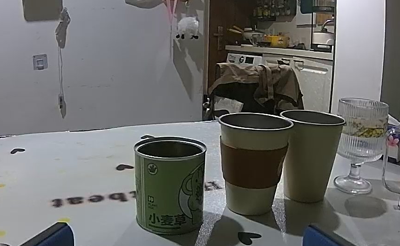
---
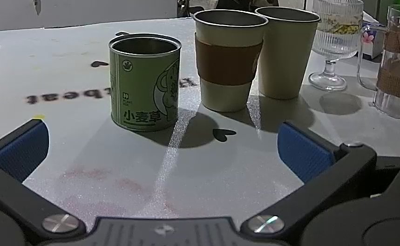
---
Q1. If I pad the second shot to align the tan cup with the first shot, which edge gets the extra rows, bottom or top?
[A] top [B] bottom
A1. A

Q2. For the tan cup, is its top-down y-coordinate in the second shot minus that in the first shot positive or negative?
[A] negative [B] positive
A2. A

